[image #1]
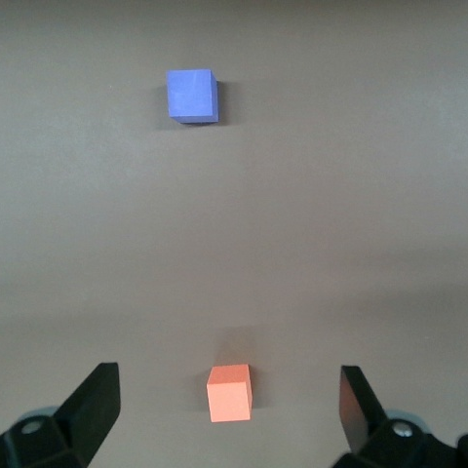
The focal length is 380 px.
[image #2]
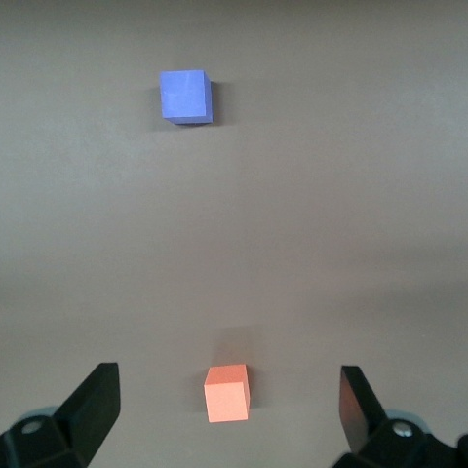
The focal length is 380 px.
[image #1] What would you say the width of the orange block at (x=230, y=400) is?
Roughly 6.9 cm.

